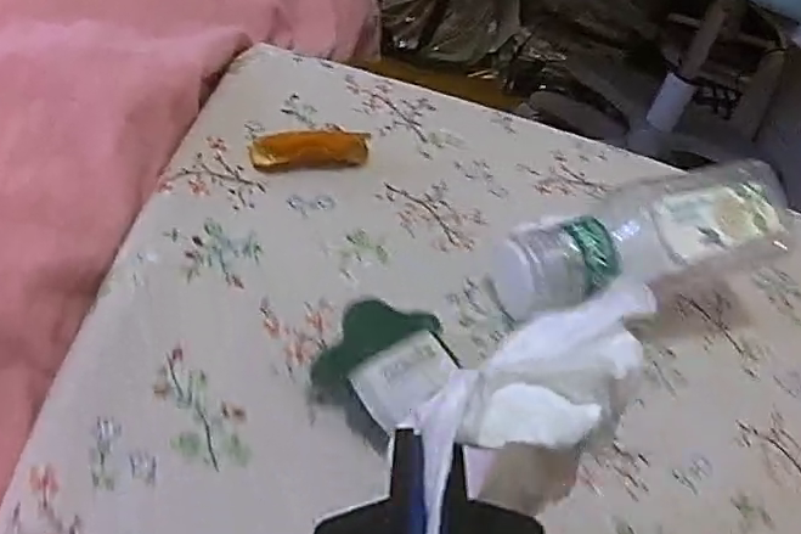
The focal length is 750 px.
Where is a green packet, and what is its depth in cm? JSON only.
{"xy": [384, 363], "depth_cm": 26.4}
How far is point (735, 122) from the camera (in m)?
1.356
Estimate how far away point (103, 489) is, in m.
0.216
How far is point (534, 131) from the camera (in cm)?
47.7
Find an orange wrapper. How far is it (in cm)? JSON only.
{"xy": [309, 150], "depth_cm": 37.1}
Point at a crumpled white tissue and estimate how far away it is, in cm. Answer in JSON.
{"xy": [558, 387], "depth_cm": 12.9}
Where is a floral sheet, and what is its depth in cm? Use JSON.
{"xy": [746, 466], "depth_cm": 31.5}
